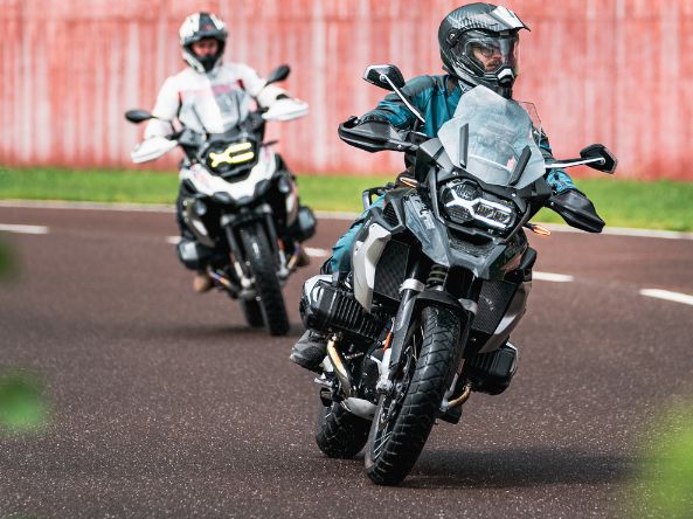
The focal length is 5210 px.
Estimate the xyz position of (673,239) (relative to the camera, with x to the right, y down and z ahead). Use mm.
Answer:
(2777, -173, 44228)

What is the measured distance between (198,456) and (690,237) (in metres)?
25.3

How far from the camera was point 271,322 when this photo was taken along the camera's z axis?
2909 cm

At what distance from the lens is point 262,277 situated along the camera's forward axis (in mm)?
28820

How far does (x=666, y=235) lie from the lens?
4520 cm

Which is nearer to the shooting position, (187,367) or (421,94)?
(421,94)

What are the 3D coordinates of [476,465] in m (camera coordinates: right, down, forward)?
(0.48, 0.76, 19.11)

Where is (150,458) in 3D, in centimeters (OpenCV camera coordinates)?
(-72, 73, 1916)

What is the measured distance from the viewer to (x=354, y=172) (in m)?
62.2

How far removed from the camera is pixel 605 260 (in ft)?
131

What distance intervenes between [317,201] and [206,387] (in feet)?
98.3

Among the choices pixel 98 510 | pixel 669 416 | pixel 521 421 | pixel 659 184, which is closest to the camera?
pixel 669 416

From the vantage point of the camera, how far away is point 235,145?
97.3 ft

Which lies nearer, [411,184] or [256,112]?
[411,184]

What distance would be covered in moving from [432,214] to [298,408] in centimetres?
484

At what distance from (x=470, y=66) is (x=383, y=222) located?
784mm

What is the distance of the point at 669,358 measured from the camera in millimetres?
26305

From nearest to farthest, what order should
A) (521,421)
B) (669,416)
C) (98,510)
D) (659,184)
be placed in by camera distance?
(669,416) < (98,510) < (521,421) < (659,184)

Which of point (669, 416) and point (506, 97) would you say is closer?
point (669, 416)

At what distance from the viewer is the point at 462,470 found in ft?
61.9

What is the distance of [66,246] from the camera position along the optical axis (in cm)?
4177

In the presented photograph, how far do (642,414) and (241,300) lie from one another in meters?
8.34

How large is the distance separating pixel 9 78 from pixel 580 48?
796 centimetres
